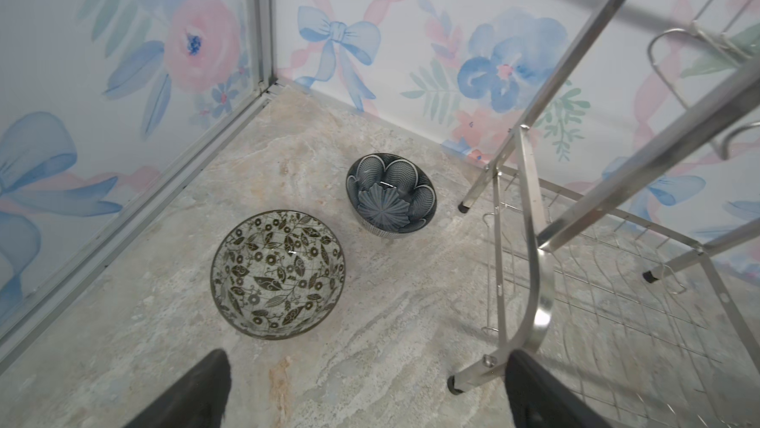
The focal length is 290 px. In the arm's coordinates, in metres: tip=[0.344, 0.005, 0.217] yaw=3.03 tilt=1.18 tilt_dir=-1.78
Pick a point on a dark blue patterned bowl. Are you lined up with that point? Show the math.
Dark blue patterned bowl: pixel (392, 197)
Where the gripper would land, going straight down: (313, 425)
Error right in the picture ≈ 0.078 m
Error up in the picture ≈ 0.235 m
Picture right, in the arm's axes = (cos(yaw), sin(yaw)) = (cos(3.03), sin(3.03)) = (-0.994, 0.111)
Picture up, in the arm's axes = (-sin(yaw), cos(yaw)) = (-0.111, -0.994)
Move = error right * picture right + error up * picture up = 0.078 * (-0.994, 0.111) + 0.235 * (-0.111, -0.994) = (-0.104, -0.225) m
Target = tip + move = (0.344, 0.005) + (-0.104, -0.225) = (0.240, -0.220) m
Length of the move = sqrt((-0.104)^2 + (-0.225)^2) = 0.248 m
Lined up (within 0.02 m)? 0.248 >= 0.02, so no
